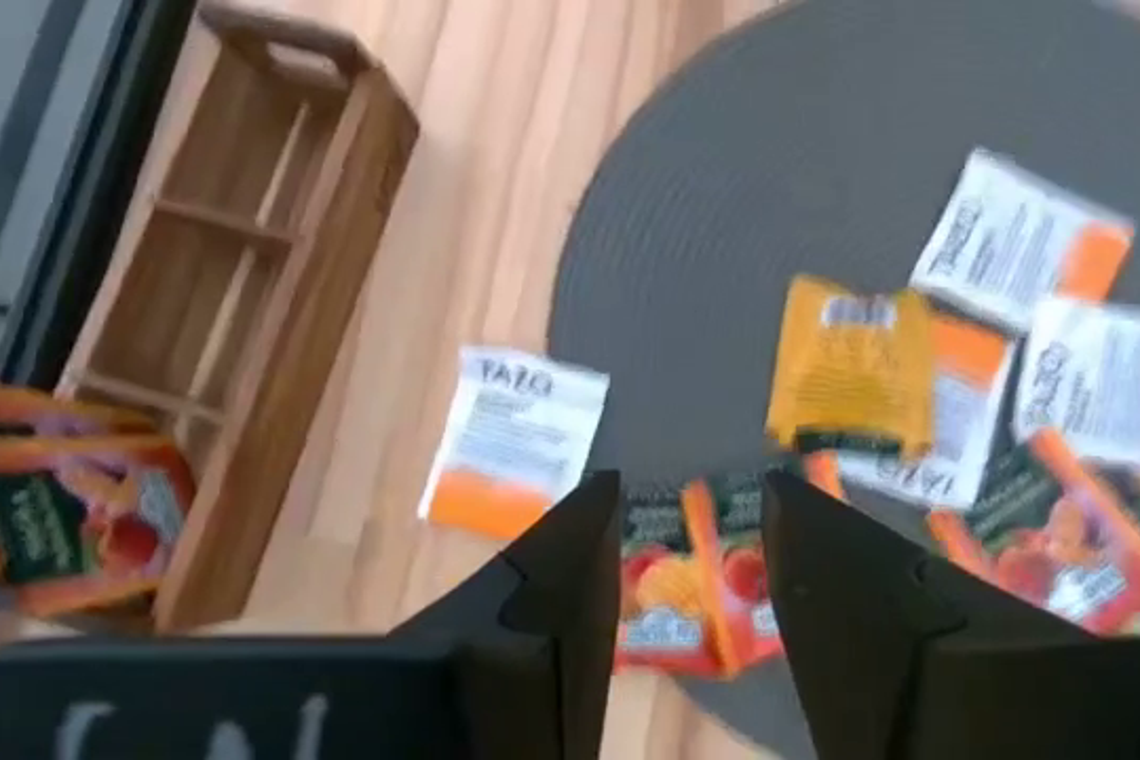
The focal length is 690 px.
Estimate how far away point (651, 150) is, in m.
0.318
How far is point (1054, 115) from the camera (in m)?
0.310
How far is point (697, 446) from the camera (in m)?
0.293
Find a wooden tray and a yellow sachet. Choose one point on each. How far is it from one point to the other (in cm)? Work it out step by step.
Wooden tray: at (226, 298), depth ~ 31.0 cm
Yellow sachet: at (849, 402), depth ~ 28.6 cm
Gap in the image plane ~ 28.0 cm
Depth gap = 31.0 - 28.6 = 2.4 cm
Straight-line distance = sqrt(gap in the image plane**2 + depth gap**2) = sqrt(28.0**2 + 2.4**2) = 28.1 cm
